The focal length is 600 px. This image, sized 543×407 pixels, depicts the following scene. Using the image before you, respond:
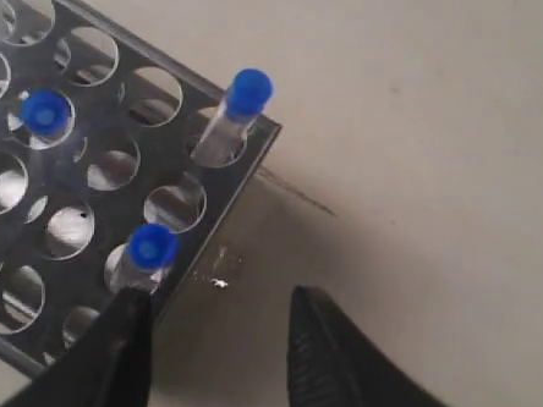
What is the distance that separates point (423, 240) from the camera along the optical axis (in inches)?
11.61

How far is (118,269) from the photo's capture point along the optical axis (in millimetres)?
184

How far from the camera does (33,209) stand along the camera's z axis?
0.19 meters

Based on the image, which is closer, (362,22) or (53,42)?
(53,42)

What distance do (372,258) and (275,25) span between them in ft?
0.41

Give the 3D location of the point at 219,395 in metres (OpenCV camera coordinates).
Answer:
(-0.023, 0.084, 0.268)

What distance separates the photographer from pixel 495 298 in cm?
29.5

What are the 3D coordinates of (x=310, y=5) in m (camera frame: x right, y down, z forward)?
(0.020, -0.102, 0.309)

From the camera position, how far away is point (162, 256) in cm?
15.3

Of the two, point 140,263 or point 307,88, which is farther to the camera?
point 307,88

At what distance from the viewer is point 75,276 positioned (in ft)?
0.60

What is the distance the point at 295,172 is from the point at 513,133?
4.42 inches

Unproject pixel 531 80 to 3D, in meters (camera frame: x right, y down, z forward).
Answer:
(0.132, -0.064, 0.319)

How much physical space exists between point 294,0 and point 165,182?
15.7 centimetres

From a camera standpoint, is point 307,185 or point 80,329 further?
point 307,185

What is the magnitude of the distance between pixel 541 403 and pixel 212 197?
19.2 cm

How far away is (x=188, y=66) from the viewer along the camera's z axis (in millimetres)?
293

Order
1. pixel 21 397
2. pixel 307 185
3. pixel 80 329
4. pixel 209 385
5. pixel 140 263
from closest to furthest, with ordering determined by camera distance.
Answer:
1. pixel 21 397
2. pixel 140 263
3. pixel 80 329
4. pixel 209 385
5. pixel 307 185

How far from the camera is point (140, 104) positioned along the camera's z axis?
0.658ft

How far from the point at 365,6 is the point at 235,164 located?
158 millimetres

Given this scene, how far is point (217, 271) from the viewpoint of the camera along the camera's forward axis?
0.909 feet

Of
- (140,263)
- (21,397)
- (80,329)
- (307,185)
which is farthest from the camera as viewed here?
(307,185)

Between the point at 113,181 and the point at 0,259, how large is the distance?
4.2 centimetres
